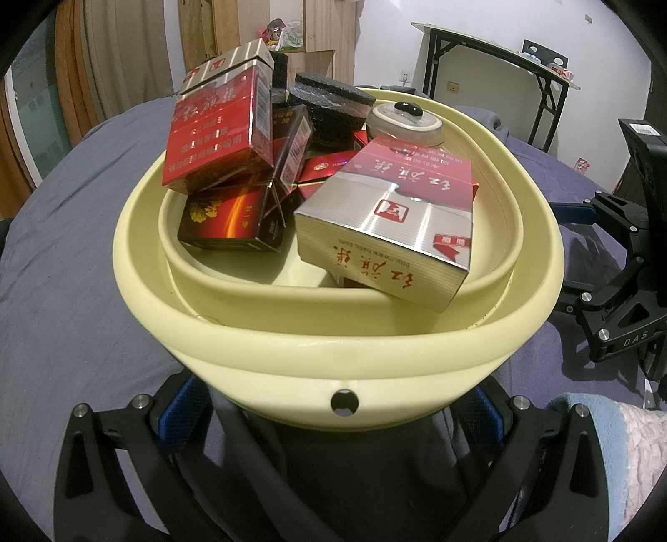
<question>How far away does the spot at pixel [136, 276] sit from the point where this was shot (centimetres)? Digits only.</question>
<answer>8.5</answer>
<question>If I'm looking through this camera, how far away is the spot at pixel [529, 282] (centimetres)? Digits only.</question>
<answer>9.3</answer>
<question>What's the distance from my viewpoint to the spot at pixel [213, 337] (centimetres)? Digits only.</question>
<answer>7.1</answer>
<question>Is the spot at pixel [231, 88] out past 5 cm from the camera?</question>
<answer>yes</answer>
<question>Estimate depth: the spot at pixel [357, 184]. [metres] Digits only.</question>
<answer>0.090</answer>
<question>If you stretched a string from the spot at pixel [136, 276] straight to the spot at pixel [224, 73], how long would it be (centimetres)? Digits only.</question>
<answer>11.6</answer>
